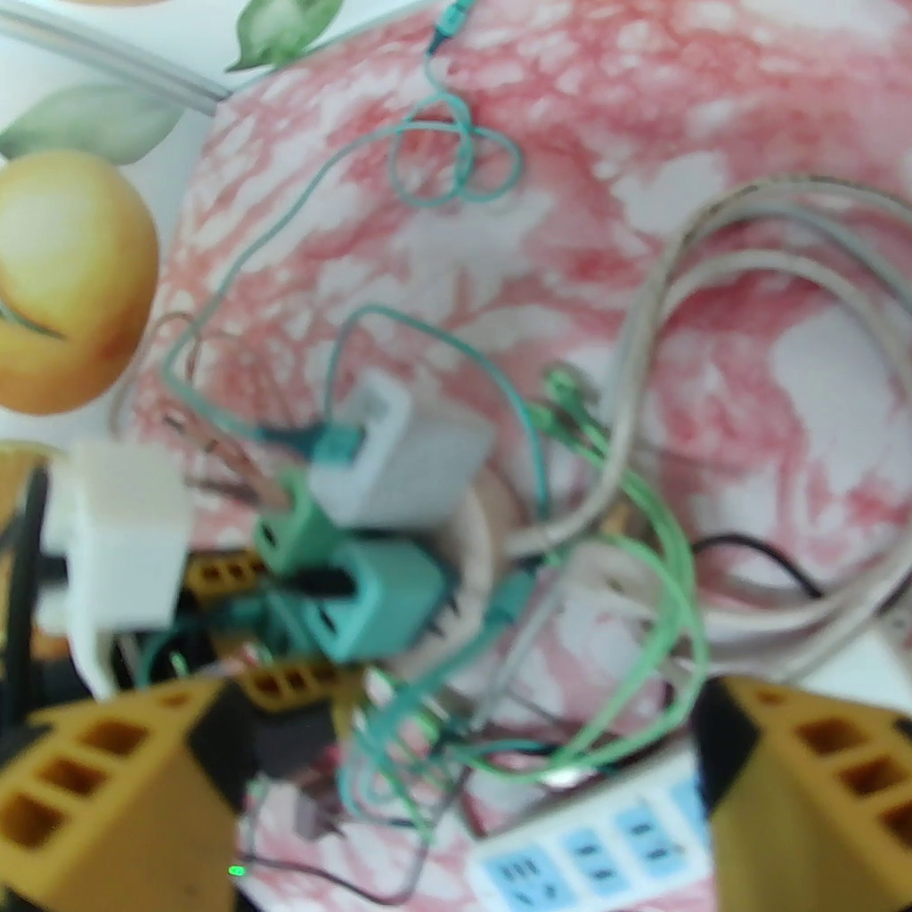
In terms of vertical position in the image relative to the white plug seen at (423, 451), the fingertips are further down.
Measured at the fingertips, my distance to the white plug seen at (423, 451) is 11 centimeters.
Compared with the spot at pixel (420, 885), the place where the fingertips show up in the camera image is higher.
